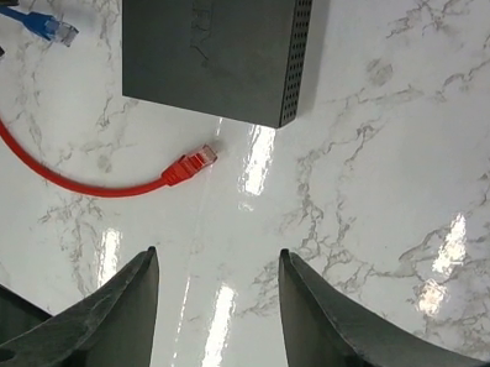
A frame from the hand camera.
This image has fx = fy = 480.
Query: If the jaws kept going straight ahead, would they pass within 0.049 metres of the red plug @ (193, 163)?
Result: Nope.
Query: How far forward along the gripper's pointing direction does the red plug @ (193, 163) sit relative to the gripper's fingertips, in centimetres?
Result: Approx. 12.4 centimetres.
